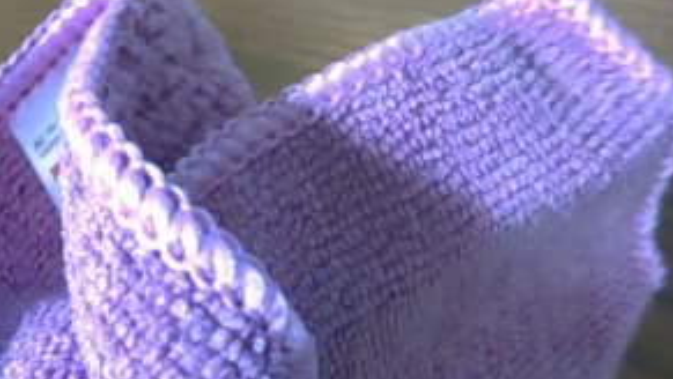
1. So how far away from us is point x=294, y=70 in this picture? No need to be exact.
27 cm
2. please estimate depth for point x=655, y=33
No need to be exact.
24 cm
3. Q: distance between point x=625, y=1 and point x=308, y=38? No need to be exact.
10 cm
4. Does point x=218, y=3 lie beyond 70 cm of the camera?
nope
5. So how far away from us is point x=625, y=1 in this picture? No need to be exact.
25 cm
